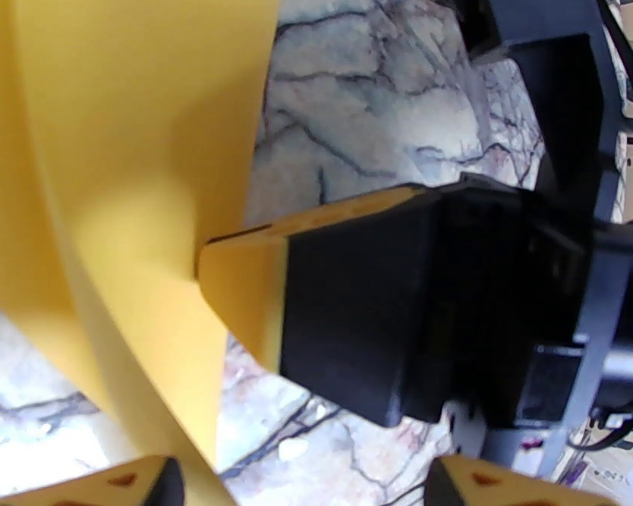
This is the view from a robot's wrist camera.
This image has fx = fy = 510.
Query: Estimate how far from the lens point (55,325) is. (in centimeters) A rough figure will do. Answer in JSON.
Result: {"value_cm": 12}
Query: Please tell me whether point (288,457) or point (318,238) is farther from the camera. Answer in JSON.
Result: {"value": "point (288,457)"}
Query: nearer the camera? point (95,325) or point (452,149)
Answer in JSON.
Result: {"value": "point (95,325)"}
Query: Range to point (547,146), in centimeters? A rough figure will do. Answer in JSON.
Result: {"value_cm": 13}
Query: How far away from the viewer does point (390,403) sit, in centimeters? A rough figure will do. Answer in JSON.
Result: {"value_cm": 12}
